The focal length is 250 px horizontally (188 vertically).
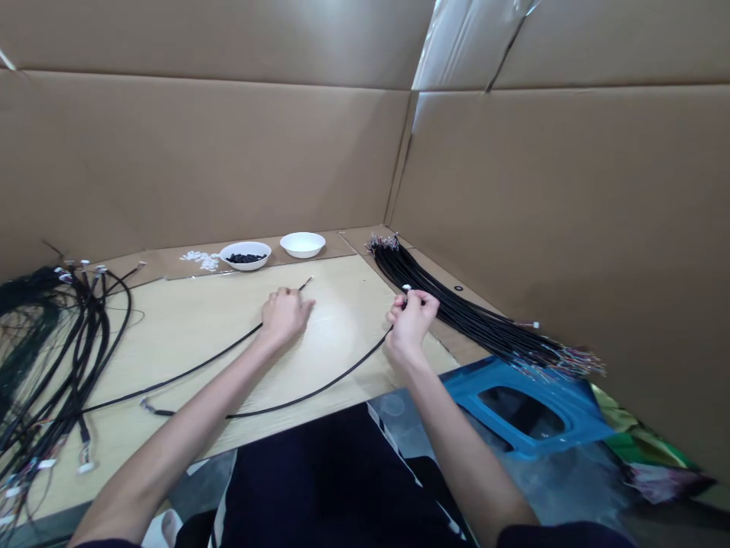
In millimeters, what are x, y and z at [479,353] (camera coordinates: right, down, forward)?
(197, 185, 467)

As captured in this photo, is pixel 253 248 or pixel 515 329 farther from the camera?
pixel 253 248

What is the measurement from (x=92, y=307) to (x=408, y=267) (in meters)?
0.68

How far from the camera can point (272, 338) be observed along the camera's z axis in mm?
356

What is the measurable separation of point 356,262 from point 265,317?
32.7 cm

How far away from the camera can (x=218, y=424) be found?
0.918 ft

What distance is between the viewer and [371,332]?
477mm

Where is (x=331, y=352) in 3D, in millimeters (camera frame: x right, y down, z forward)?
(-60, 180, 426)

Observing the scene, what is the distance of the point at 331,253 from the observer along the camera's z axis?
0.67m

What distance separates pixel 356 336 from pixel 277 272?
281mm

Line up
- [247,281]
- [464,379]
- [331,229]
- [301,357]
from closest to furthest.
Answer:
[301,357] < [247,281] < [331,229] < [464,379]

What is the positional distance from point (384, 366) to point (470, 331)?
0.19m

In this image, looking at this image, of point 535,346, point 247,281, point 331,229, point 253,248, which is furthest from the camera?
point 331,229

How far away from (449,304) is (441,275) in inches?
5.08

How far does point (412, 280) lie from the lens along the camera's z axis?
1.973 feet

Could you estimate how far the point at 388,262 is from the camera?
0.64 meters

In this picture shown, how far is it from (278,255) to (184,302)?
25.7cm

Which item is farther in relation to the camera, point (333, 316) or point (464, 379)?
point (464, 379)

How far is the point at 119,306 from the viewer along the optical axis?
0.43m

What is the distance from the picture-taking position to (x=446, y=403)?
0.31m

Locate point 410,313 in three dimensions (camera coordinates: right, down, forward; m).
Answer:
(0.062, 0.074, 0.360)

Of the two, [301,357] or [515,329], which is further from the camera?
[515,329]

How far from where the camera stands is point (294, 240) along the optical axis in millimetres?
604
